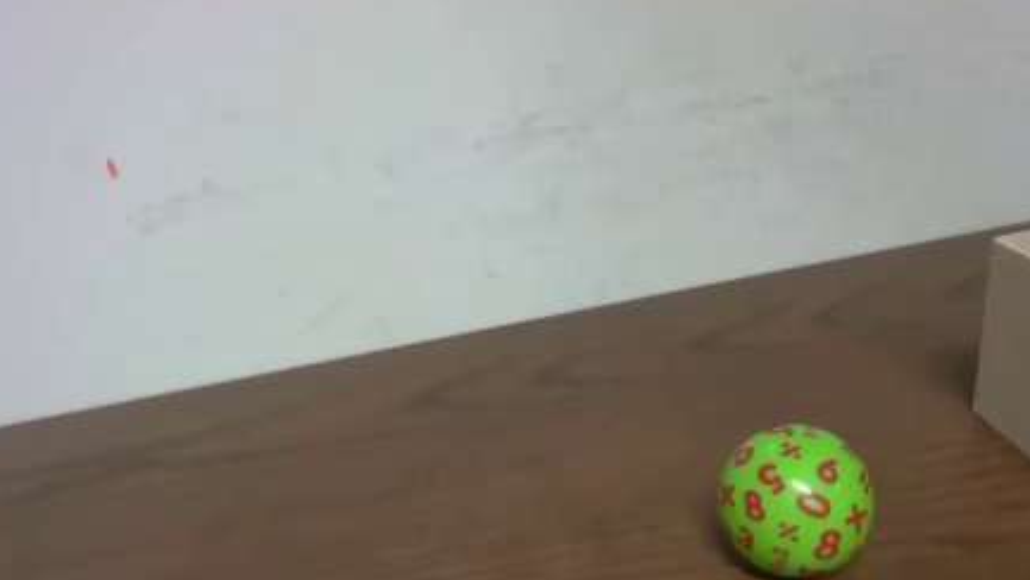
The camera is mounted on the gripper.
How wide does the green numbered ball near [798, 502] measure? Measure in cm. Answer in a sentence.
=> Side to side, the width of the green numbered ball near [798, 502] is about 6.4 cm.
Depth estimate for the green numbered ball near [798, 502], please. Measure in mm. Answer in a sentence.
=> From where the picture was taken, the green numbered ball near [798, 502] is about 310 mm away.
